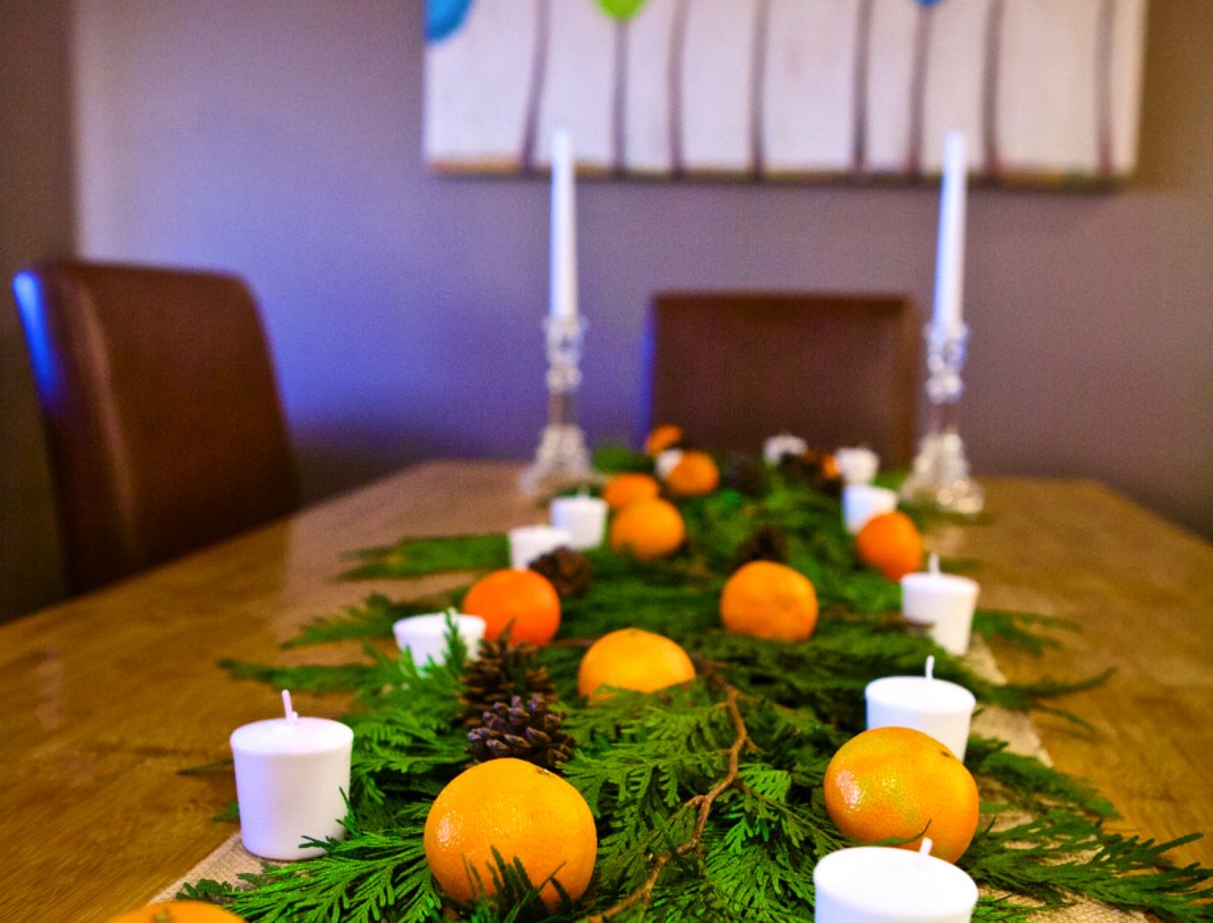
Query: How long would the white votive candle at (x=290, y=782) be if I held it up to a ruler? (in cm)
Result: approximately 7 cm
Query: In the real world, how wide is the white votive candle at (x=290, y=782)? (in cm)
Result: approximately 4 cm
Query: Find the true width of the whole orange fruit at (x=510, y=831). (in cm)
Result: approximately 6 cm
